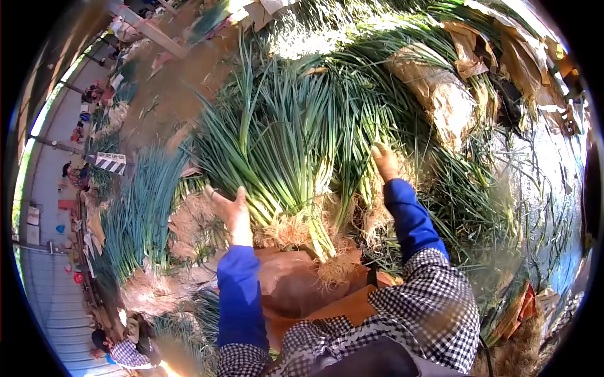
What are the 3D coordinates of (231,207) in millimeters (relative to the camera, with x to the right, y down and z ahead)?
(-176, 39, 441)

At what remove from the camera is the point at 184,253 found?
28.17 inches

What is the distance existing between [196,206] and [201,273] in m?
0.32

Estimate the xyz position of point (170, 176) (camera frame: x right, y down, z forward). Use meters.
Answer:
(-0.608, -0.067, 0.723)

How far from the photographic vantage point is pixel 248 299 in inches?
14.28

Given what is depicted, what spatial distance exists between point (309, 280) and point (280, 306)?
108 millimetres

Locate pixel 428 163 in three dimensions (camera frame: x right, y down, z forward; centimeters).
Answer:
(54.4, -12.1, 71.9)

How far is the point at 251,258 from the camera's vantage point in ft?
1.38

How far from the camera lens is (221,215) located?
18.18 inches

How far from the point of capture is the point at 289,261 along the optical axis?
523 millimetres

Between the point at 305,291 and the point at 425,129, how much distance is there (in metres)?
0.75

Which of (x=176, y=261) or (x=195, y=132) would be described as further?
(x=195, y=132)

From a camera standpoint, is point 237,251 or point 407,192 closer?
point 237,251

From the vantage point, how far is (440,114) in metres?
0.57

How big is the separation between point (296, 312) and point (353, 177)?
48.4 centimetres

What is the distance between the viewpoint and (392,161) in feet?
1.68

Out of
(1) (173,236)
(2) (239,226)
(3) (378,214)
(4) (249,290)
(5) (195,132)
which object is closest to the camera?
(4) (249,290)

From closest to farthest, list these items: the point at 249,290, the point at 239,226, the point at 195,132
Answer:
the point at 249,290 → the point at 239,226 → the point at 195,132

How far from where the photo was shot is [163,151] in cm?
85.4

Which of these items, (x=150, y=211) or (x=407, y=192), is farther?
(x=150, y=211)

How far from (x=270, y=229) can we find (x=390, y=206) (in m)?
0.35

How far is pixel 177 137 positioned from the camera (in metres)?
0.88

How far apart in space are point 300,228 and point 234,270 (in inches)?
9.14
